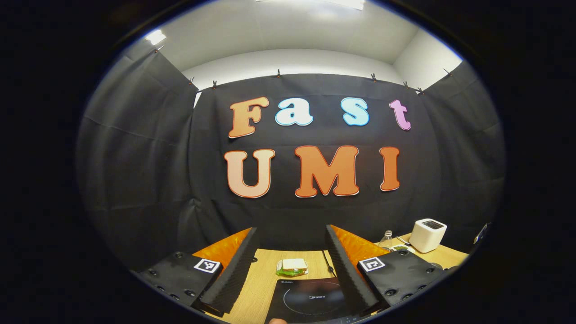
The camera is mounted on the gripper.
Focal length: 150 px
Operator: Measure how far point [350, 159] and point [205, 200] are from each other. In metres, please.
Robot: 0.89 m
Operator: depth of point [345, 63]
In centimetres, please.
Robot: 119 cm
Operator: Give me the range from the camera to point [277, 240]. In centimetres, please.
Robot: 73 cm
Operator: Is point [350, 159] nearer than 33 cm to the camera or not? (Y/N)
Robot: N
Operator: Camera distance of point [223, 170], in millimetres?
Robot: 832 mm
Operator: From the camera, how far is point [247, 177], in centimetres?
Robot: 80 cm
